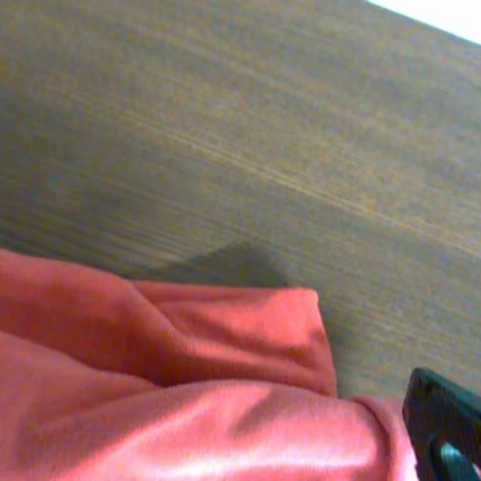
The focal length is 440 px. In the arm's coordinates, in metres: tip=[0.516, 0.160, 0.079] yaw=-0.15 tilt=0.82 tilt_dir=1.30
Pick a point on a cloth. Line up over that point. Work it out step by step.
Cloth: at (39, 321)
Spot straight below the gripper: (173, 397)
Offset right in the picture ≈ -0.053 m
Offset up in the picture ≈ 0.027 m
Picture right, in the arm's axes = (cos(yaw), sin(yaw)) = (cos(-0.15), sin(-0.15)) = (0.989, -0.149)
Picture up, in the arm's axes = (-sin(yaw), cos(yaw)) = (0.149, 0.989)
Move = offset right × picture right + offset up × picture up = -0.053 × (0.989, -0.149) + 0.027 × (0.149, 0.989) = (-0.048, 0.035) m
Target = tip + move = (0.516, 0.160) + (-0.048, 0.035) = (0.468, 0.195) m
Length of the move = √((-0.048)² + 0.035²) = 0.059 m
Lined up to begin with (within 0.02 m)? 0.059 ≥ 0.02, so no
